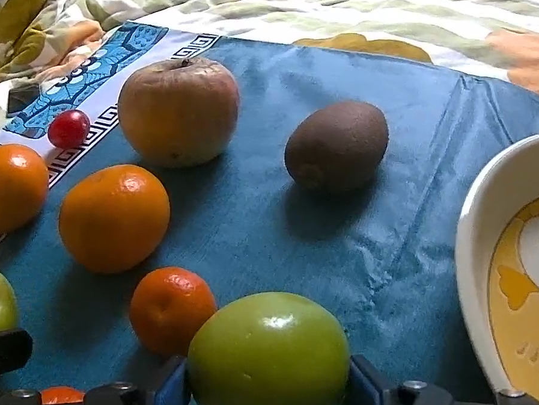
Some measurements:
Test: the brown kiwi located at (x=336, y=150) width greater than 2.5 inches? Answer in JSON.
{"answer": false}

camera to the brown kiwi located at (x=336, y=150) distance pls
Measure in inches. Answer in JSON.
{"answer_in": 8.4}

